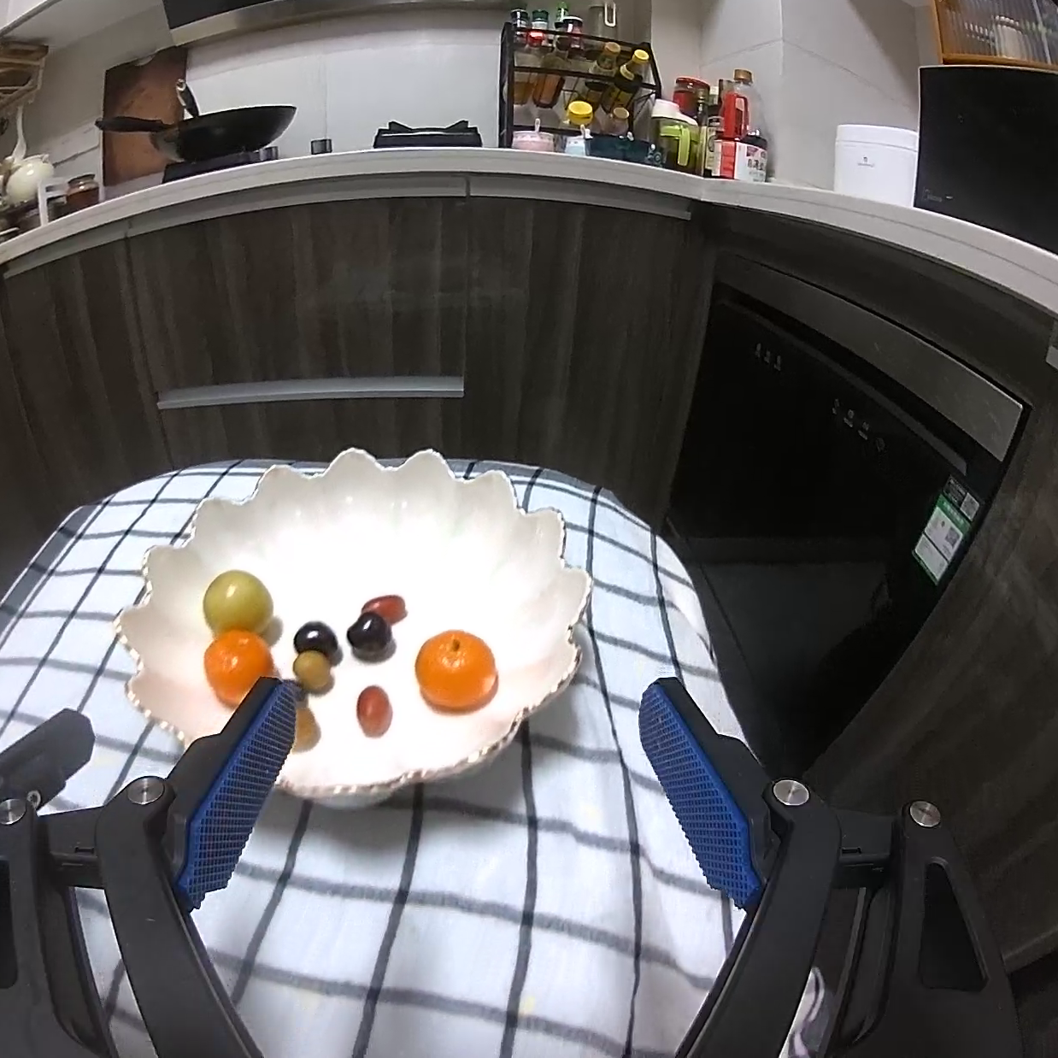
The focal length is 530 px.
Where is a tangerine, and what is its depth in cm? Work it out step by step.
Location: (457, 670)
Edges: (415, 670), (496, 670)
Span in the image = 496 - 415 = 81 px
Actual span ≈ 4.5 cm
Depth = focal length * actual span / span in the image = 530 * 4.5 / 81 = 29.4 cm
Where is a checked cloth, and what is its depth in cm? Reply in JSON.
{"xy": [528, 905], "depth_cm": 20.4}
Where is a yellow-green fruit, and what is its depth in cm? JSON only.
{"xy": [238, 601], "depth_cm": 30.4}
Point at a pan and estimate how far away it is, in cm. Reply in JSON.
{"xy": [234, 130], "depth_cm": 72.6}
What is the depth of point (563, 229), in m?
0.702
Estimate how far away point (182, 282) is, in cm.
72.1
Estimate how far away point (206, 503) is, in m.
0.353
